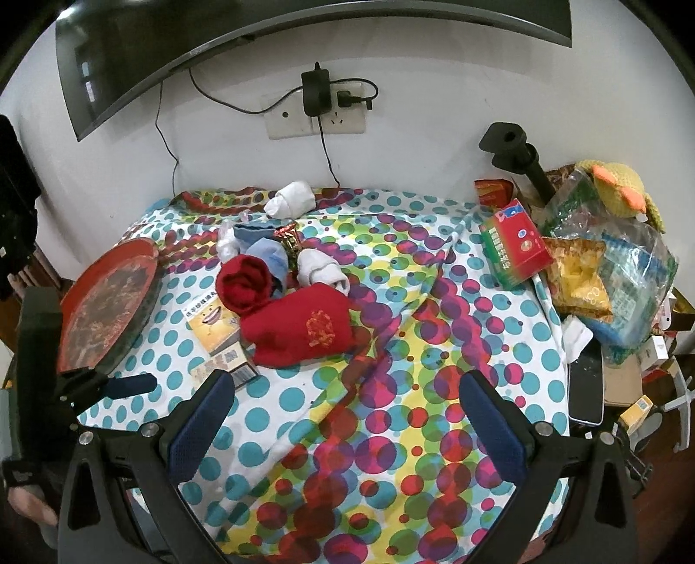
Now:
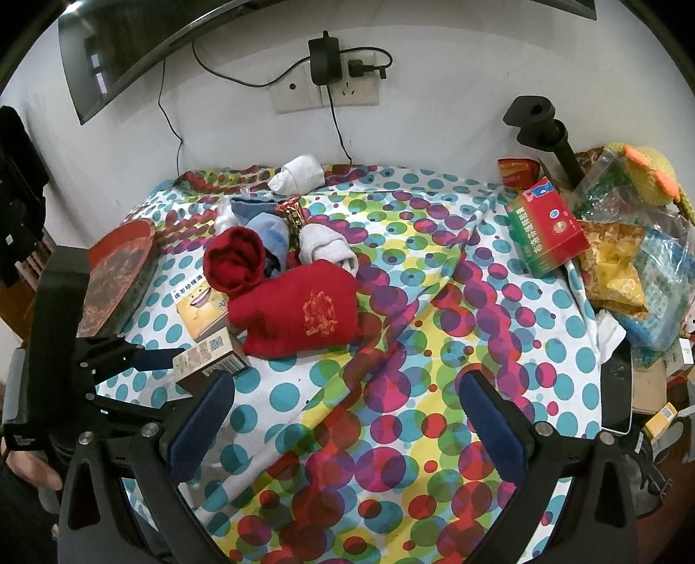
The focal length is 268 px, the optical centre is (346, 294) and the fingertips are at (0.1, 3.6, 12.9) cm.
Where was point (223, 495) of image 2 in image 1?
[244, 486]
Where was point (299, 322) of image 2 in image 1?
[302, 336]
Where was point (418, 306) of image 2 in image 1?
[401, 319]
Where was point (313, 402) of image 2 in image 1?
[318, 402]
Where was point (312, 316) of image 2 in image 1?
[314, 330]
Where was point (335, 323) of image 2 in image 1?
[333, 336]
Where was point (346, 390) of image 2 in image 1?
[345, 390]
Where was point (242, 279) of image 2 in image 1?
[252, 300]
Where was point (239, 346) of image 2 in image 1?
[250, 357]
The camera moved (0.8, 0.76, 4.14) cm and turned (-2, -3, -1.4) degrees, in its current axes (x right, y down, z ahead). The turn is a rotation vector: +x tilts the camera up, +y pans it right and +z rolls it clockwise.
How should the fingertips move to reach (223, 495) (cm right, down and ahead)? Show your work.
In image 1: (244, 486)
Lens distortion: too large to triangulate
Depth by eye ≈ 12.4 cm
Right of the camera ≈ -8.0 cm
Down from the camera ≈ 13.1 cm
From the fingertips = (right, down, depth) - fingertips = (-8.0, 13.1, 12.4) - (0.1, 3.6, 12.9) = (-8.1, 9.5, -0.5) cm
Would the fingertips close on that exact spot? no
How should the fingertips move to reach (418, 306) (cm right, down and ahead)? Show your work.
In image 1: (401, 319)
Lens distortion: small
Without the rotation = (401, 319) rotated by (2, 3, 1.4) degrees = (415, 311)
Parallax in y = 311 - 306 = 5 px, too small to triangulate
Depth by eye ≈ 20.7 cm
Right of the camera = (x - centre x) * depth / focal length = (418 - 346) * 20.7 / 268 = 5.6 cm
Down from the camera = (y - centre y) * depth / focal length = (306 - 294) * 20.7 / 268 = 0.9 cm
From the fingertips = (right, down, depth) - fingertips = (5.6, 0.9, 20.7) - (0.1, 3.6, 12.9) = (5.5, -2.7, 7.8) cm
Would the fingertips close on that exact spot? no
